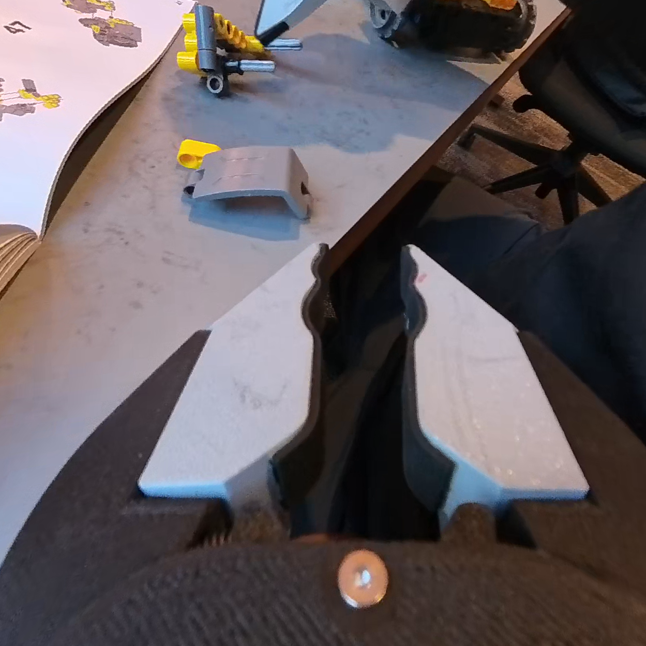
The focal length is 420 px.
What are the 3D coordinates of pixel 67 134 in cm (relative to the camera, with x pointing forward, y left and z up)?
(14.0, 8.1, 6.2)

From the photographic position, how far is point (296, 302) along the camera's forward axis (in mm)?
104

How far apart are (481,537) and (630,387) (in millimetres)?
84

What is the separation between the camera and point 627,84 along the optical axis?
2.597ft

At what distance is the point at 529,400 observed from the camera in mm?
75

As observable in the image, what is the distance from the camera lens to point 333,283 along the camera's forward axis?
0.203 metres

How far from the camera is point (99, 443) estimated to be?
76 millimetres

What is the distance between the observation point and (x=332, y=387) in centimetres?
23.5

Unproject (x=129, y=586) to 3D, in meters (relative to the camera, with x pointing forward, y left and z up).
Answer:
(0.055, 0.022, -0.030)

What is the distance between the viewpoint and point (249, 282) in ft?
0.472

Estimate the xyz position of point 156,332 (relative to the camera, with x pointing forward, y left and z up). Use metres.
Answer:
(0.128, 0.047, -0.001)

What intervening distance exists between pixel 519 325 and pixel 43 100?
18.6cm

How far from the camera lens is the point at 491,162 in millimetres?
1394

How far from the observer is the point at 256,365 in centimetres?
8.8

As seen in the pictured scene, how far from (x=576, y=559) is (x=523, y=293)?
12.7 centimetres
